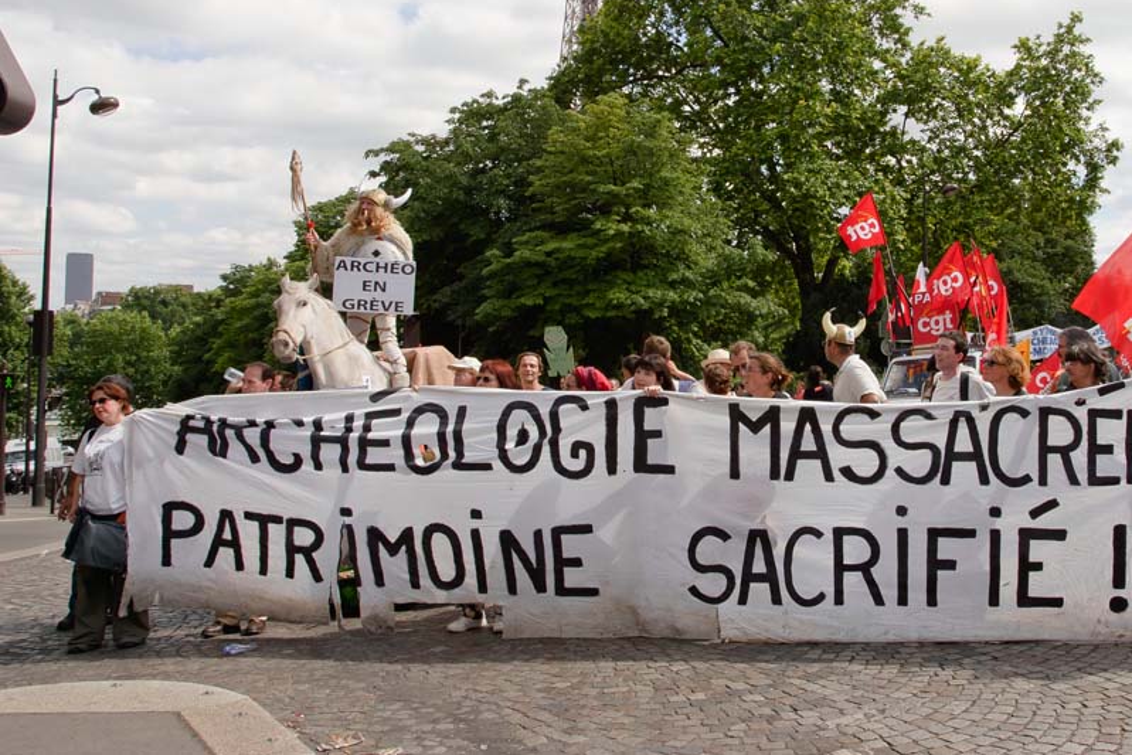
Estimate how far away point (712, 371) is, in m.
8.188
